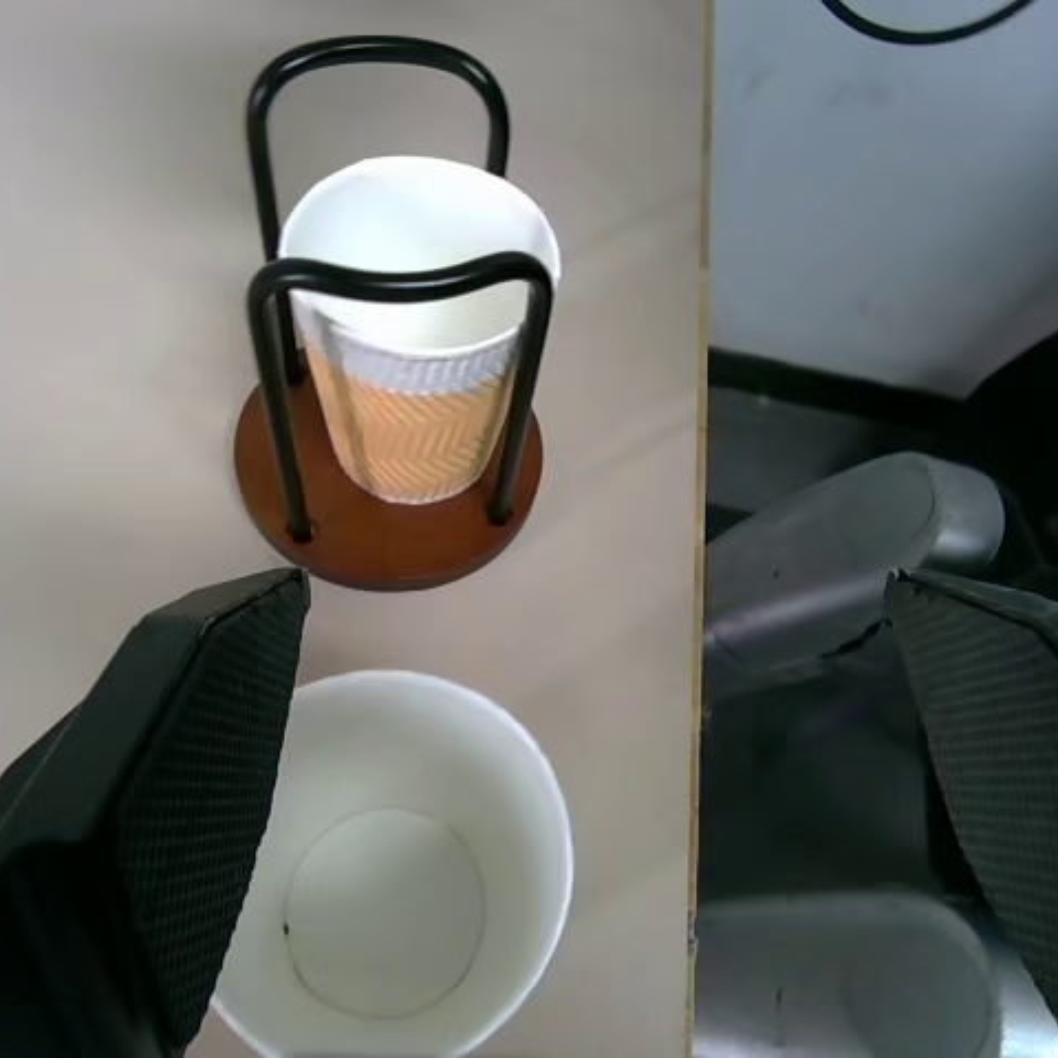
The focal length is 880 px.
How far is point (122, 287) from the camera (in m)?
0.33
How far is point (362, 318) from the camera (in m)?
0.22
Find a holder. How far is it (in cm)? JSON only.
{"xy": [364, 541], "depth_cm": 27.9}
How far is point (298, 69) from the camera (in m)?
0.22
